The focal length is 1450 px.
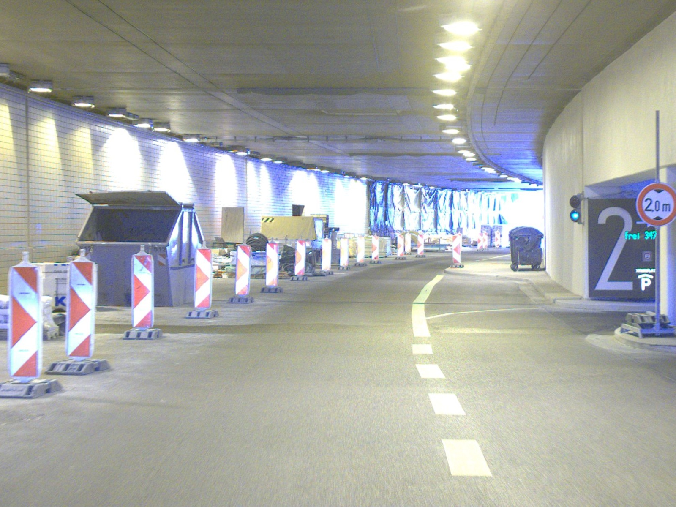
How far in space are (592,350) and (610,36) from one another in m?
5.22

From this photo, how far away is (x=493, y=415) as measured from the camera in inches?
479

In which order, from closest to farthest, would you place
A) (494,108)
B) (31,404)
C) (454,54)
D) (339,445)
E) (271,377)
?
(339,445) < (31,404) < (271,377) < (454,54) < (494,108)

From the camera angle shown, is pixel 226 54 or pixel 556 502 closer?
pixel 556 502

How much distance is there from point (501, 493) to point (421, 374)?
6914 millimetres

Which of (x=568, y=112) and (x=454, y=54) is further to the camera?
(x=568, y=112)

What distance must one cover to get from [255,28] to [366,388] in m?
8.50

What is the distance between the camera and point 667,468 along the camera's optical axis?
374 inches

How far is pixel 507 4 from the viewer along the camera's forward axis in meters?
18.5

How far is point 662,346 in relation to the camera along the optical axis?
1878cm

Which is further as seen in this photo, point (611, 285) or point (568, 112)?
point (568, 112)

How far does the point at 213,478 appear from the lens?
8.98 meters

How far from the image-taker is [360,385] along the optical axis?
14.4 metres

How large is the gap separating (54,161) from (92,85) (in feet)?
7.57

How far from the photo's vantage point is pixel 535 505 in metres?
8.21

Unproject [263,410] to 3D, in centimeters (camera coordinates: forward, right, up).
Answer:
(1228, -63, -132)

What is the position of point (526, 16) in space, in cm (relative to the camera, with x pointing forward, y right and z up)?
(1945, 253, 317)

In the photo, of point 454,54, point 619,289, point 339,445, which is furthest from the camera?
point 619,289

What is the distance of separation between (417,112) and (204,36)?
1495 centimetres

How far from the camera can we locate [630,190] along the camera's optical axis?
29.5 metres

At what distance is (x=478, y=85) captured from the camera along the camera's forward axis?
2928 cm

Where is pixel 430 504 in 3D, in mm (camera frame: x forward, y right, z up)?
(8214, 526, -1413)

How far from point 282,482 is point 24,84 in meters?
22.4
